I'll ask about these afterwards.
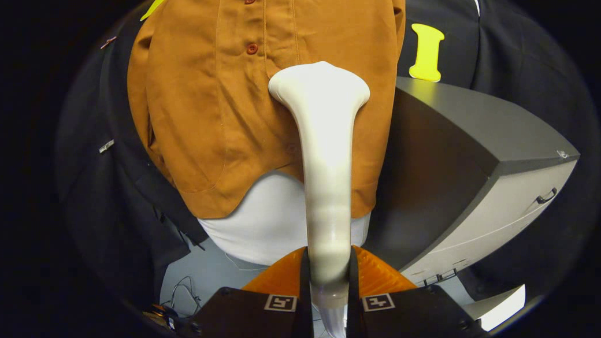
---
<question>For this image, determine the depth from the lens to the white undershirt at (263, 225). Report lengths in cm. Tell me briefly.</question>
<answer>The camera is 30.1 centimetres from the white undershirt at (263, 225).</answer>
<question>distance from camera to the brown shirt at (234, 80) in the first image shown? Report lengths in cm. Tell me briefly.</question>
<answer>About 20.2 centimetres.</answer>
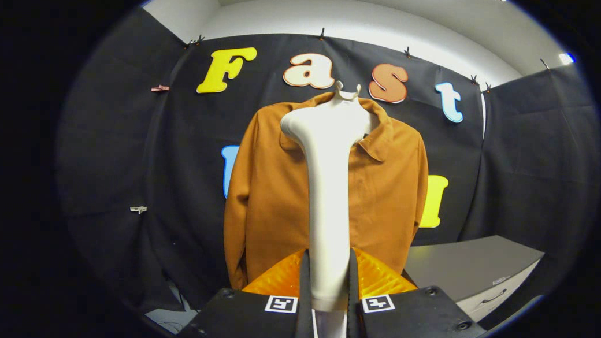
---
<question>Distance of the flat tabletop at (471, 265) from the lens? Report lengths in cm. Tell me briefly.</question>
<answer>Somewhere near 27.0 centimetres.</answer>
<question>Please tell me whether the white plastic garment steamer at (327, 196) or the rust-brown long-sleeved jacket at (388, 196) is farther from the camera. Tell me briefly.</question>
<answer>It's the rust-brown long-sleeved jacket.</answer>
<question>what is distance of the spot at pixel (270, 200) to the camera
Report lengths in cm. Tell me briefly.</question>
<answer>It's 37.1 centimetres away.</answer>
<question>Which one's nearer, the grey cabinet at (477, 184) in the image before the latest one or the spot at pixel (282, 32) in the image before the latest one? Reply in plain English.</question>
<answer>Closer: the grey cabinet at (477, 184) in the image before the latest one</answer>
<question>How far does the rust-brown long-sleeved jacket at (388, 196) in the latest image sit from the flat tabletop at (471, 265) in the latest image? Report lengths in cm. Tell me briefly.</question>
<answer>About 35.4 centimetres.</answer>
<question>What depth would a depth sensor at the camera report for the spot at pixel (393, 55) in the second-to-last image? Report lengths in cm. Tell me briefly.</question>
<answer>Its depth is about 17.1 centimetres.</answer>
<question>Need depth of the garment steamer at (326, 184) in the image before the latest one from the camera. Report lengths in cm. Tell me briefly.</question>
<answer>Close to 12.3 centimetres.</answer>
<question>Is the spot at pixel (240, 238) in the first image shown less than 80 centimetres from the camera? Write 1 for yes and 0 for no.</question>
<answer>1</answer>
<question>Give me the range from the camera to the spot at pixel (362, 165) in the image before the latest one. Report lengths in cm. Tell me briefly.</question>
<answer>I'd estimate 24.7 centimetres.</answer>
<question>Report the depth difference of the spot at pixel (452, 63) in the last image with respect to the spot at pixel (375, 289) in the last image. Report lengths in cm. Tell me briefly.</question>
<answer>Just about 67.4 centimetres.</answer>
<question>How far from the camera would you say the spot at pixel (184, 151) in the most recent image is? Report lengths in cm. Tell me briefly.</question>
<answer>78.3 centimetres, roughly.</answer>
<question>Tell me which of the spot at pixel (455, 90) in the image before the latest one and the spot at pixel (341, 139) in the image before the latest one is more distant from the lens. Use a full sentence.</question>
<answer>The spot at pixel (455, 90) in the image before the latest one is deeper.</answer>
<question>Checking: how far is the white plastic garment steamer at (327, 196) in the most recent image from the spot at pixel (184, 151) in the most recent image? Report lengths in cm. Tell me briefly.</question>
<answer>88.6 centimetres</answer>
